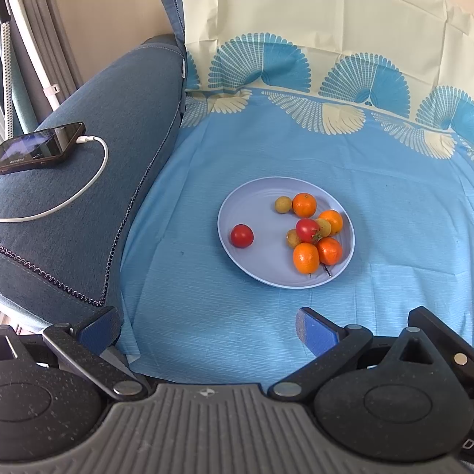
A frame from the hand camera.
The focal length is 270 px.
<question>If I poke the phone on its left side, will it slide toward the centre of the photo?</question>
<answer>yes</answer>
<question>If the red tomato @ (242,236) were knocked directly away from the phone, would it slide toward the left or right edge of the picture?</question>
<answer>right</answer>
